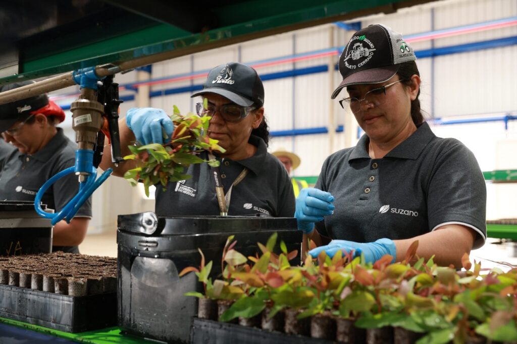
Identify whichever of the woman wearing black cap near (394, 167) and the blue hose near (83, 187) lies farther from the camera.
The woman wearing black cap
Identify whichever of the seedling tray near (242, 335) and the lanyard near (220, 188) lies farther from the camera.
The lanyard
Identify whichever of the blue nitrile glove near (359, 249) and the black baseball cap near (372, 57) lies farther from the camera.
The black baseball cap
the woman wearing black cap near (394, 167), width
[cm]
39.2 centimeters
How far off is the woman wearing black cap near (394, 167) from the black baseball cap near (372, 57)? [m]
0.258 meters
